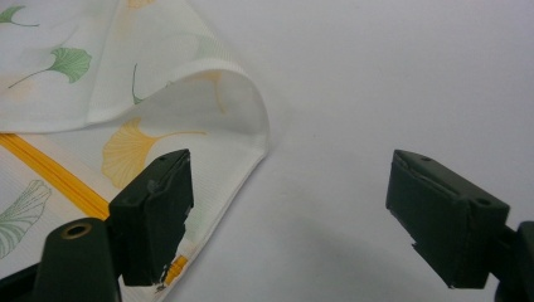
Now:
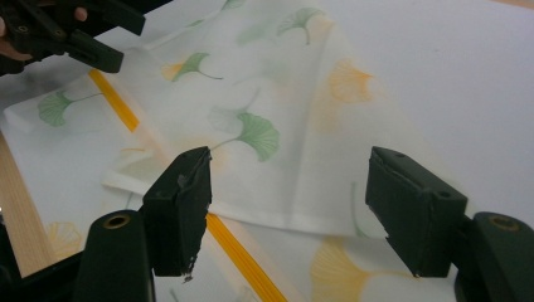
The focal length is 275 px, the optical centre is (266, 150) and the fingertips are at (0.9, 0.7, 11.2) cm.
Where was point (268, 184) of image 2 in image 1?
[75, 97]
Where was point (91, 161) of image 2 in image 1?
out of view
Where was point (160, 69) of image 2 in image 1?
out of view
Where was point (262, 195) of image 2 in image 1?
[67, 107]
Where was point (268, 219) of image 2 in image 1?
[71, 124]
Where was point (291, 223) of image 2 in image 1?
[87, 118]
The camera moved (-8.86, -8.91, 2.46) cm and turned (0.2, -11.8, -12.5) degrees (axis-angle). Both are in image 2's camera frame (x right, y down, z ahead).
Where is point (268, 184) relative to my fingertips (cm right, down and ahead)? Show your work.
Match in image 1: (75, 97)
Lens distortion: small
With the camera's turn undone = (75, 97) rotated by (-0.2, 11.8, 12.5) degrees = (163, 73)
Parallax in y = 73 − 184 = -111 px
Pixels from centre = 73 − 150 = -77 px
Depth = (focal length × move down − pixels from centre × move ahead) ÷ parallax = (275 × (-8.91) − (-77) × 2.46) ÷ (-111) = (-2450.25 − (-189.42)) ÷ (-111) = -2260.83 ÷ (-111) = 20.4 cm
Right of the camera = (x − centre x) × depth ÷ focal length = (268 − 266) × 20.4 ÷ 275 = 0.1 cm
Down from the camera = (y − centre y) × depth ÷ focal length = (184 − 150) × 20.4 ÷ 275 = 2.5 cm
Offset = (right, down, depth) − fingertips = (0.1, 2.5, 20.4) − (0.9, 0.7, 11.2) = (-0.8, 1.8, 9.2) cm
Between the fingers? no
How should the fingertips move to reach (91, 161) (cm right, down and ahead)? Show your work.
Match in image 1: out of view, so can't triangulate
Estimated depth ≈ 23.3 cm
Right of the camera ≈ -15.0 cm
Down from the camera ≈ 0.9 cm
Offset = (right, down, depth) − fingertips = (-15.0, 0.9, 23.3) − (0.9, 0.7, 11.2) = (-15.9, 0.2, 12.1) cm
Between the fingers? no
